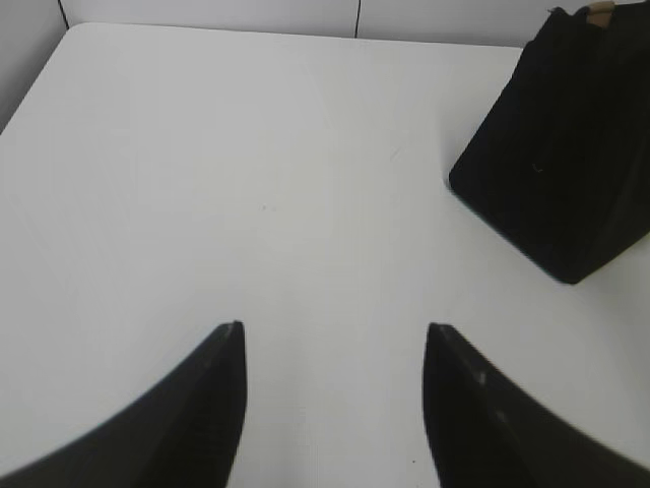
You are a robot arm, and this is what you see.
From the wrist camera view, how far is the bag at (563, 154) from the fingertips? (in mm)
It's 353 millimeters.
